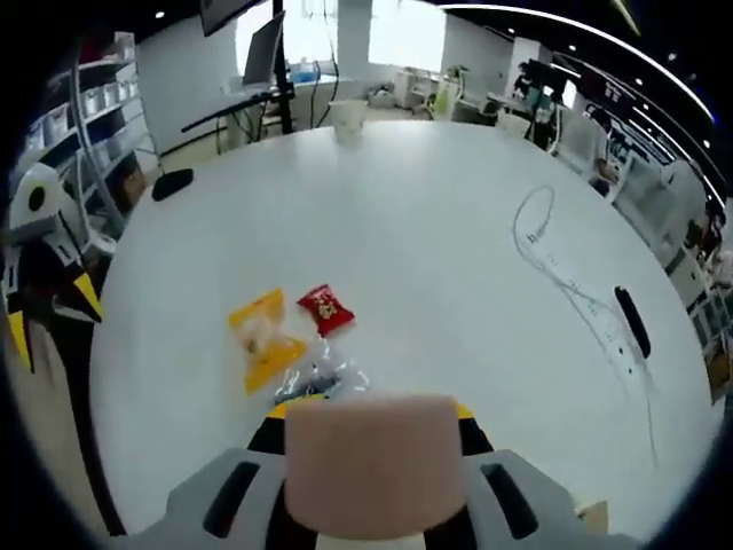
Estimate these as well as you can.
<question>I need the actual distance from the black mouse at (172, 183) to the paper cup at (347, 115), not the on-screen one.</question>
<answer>0.361 metres</answer>
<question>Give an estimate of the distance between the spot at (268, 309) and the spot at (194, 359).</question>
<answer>0.084 metres</answer>
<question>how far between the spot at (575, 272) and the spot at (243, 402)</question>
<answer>0.394 metres</answer>
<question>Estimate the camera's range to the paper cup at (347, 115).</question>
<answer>0.377 metres</answer>
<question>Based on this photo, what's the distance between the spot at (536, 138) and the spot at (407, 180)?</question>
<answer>4.036 metres</answer>
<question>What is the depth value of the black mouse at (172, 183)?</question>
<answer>0.316 metres</answer>
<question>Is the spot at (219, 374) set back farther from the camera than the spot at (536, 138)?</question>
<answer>no</answer>
